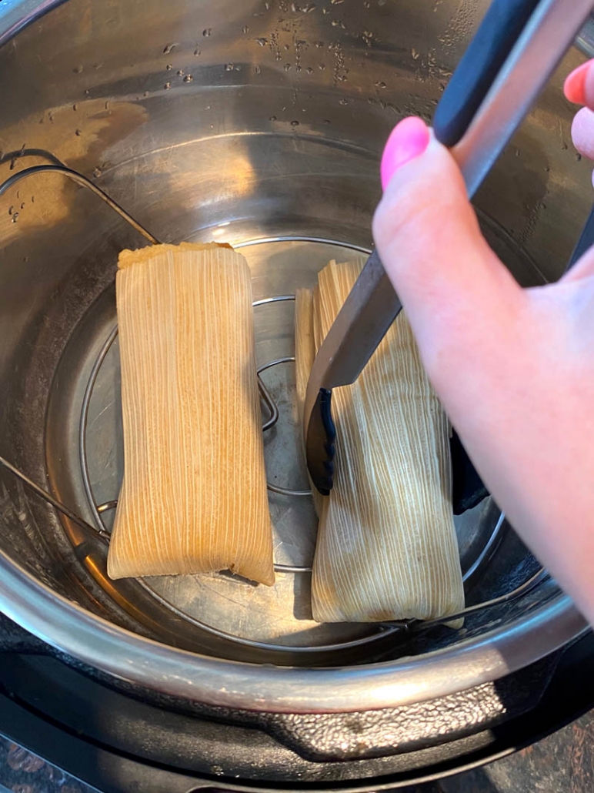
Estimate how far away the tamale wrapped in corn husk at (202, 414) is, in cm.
25.0
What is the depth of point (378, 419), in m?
0.249
